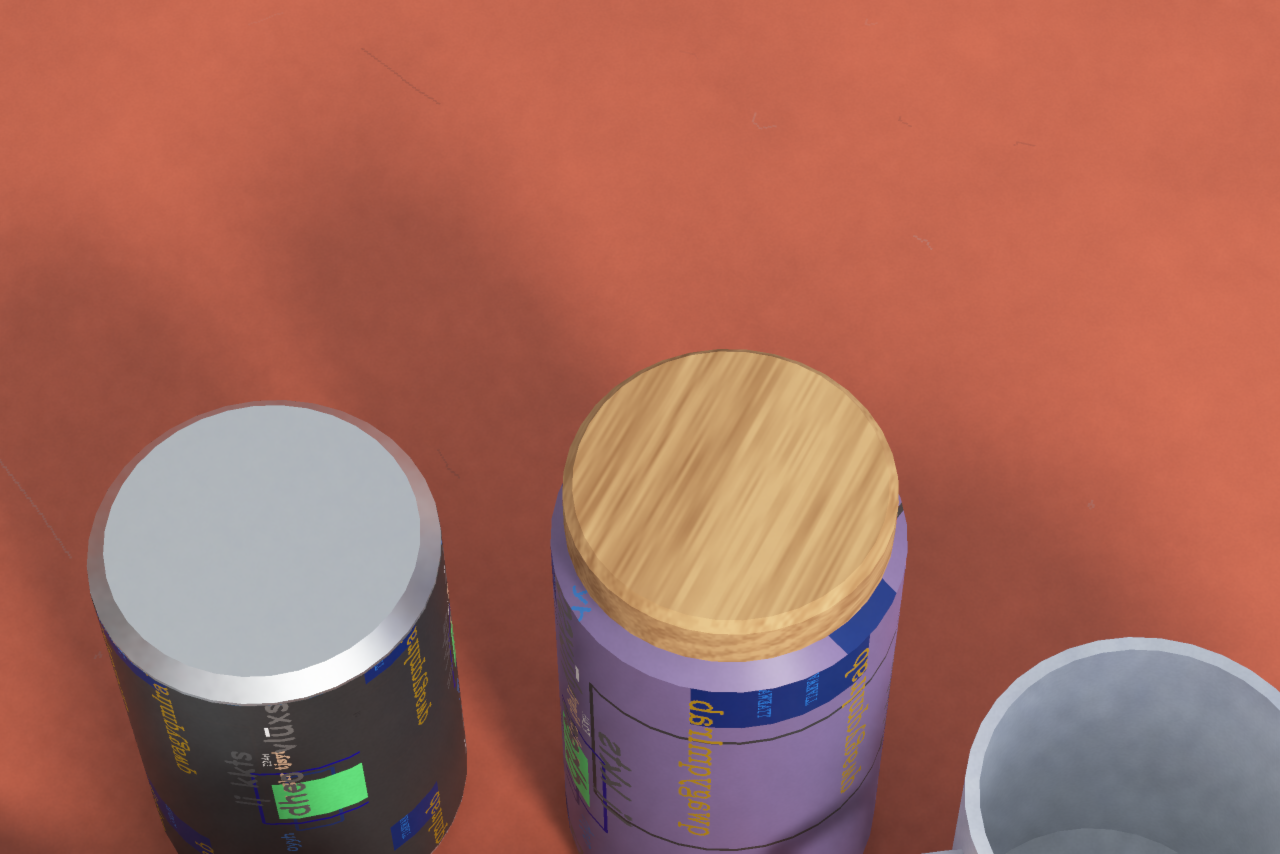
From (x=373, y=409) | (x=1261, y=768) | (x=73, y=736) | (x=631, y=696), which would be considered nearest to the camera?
(x=631, y=696)

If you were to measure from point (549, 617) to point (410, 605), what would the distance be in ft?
0.411

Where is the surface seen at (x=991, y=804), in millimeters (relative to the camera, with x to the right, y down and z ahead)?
(78, 83, 683)

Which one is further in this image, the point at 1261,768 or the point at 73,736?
the point at 73,736

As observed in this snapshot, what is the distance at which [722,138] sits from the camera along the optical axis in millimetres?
840

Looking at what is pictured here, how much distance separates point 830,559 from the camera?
23.60 inches

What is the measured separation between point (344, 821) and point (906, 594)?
0.161 meters

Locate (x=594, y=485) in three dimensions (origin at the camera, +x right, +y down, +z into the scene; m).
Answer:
(-0.009, 0.012, 0.609)

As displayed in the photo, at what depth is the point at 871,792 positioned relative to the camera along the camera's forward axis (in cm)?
69.3

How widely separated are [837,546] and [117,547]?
0.153 m

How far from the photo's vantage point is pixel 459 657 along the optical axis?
0.753 m

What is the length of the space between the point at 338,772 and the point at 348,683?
0.035m

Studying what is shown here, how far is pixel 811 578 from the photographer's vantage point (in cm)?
59.7

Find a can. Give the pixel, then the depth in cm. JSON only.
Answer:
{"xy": [283, 634], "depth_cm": 63.1}

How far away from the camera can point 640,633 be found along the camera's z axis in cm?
60.3

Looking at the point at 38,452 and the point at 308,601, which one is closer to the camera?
the point at 308,601

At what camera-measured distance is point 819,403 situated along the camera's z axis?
0.619 metres

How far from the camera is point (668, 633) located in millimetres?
597
